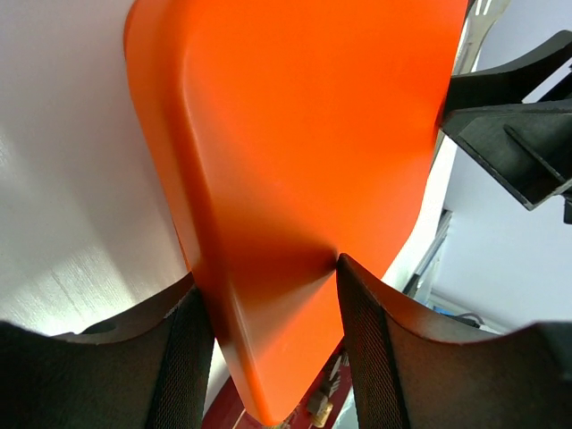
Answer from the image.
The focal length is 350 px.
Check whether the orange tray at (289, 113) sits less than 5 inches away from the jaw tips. Yes.
